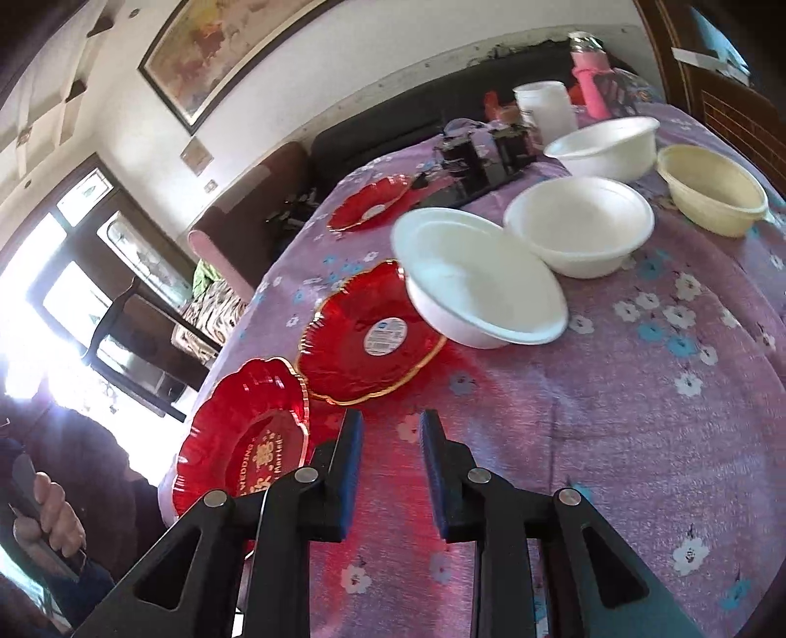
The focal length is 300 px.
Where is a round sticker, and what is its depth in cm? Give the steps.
Pixel: (369, 339)
Edge pixels: (368, 354), (402, 320)
Size in pixels = √((402 - 368)² + (354 - 320)²) = 48 px
Real size ≈ 4.6 cm
Depth = focal length × real size / size in pixels = 300 × 4.6 / 48 = 28.8 cm
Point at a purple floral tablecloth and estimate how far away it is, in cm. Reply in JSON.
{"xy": [639, 393], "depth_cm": 13.9}
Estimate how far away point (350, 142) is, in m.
1.411
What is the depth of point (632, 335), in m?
0.162
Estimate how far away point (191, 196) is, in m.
2.177
